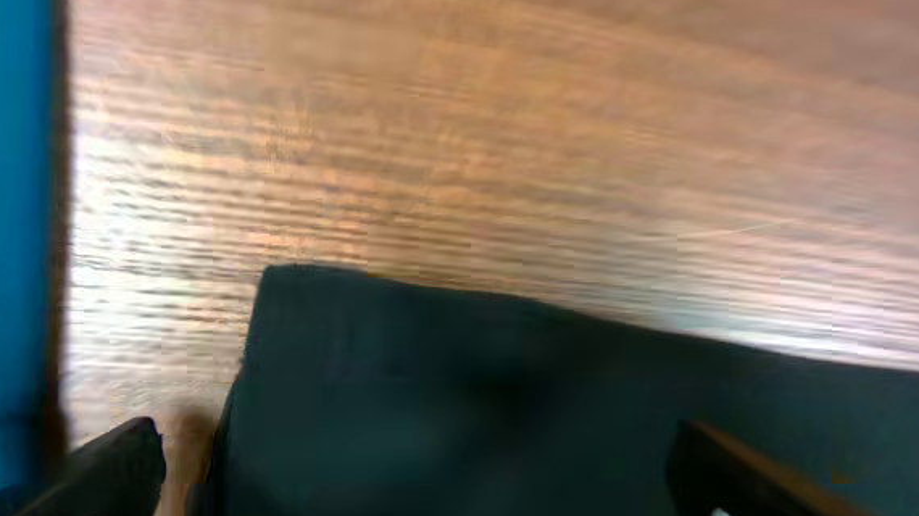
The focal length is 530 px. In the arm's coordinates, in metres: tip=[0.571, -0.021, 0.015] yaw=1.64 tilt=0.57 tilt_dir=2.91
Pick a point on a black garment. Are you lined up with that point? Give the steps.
Black garment: pixel (453, 418)
Going straight down, the gripper lands at: (397, 419)
Offset right in the image: about 0.013 m
Offset up in the image: about 0.000 m
Image right, in the arm's axes = (cos(yaw), sin(yaw)) = (cos(1.64), sin(1.64)) = (-0.069, 0.998)
Image up, in the arm's axes = (-sin(yaw), cos(yaw)) = (-0.998, -0.069)
Move = offset right * image right + offset up * image up = 0.013 * (-0.069, 0.998) + 0.000 * (-0.998, -0.069) = (-0.001, 0.013) m
New position = tip + move = (0.571, -0.021) + (-0.001, 0.013) = (0.570, -0.008) m
Length of the move = sqrt((-0.001)^2 + 0.013^2) = 0.013 m
Lined up (within 0.02 m)? 0.013 < 0.02, so yes
